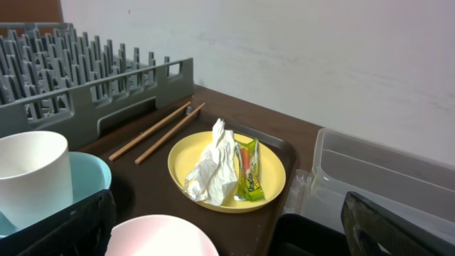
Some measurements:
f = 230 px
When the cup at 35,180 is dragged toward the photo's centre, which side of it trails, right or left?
Left
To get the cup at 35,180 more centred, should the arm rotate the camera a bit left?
Yes
